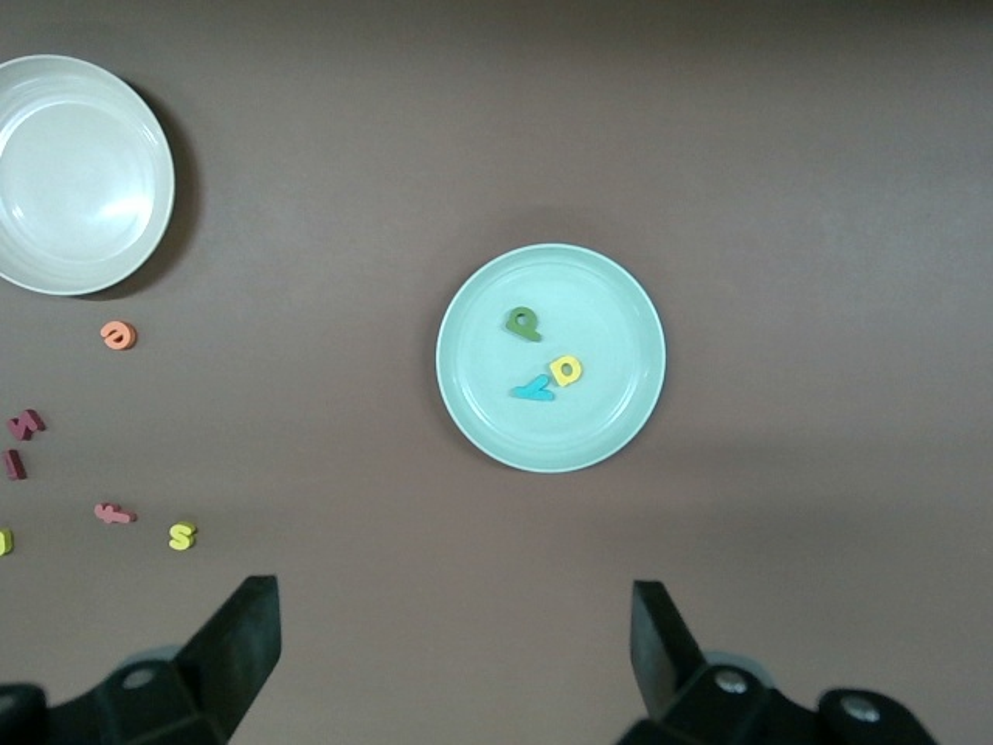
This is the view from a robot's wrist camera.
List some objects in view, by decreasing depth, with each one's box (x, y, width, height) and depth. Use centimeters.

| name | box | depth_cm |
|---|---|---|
| yellow letter | [169, 522, 28, 29] | 55.6 |
| orange letter | [101, 321, 36, 30] | 54.1 |
| turquoise plate | [436, 244, 230, 229] | 54.0 |
| yellow letter | [549, 355, 33, 31] | 53.9 |
| white plate | [0, 56, 174, 239] | 52.7 |

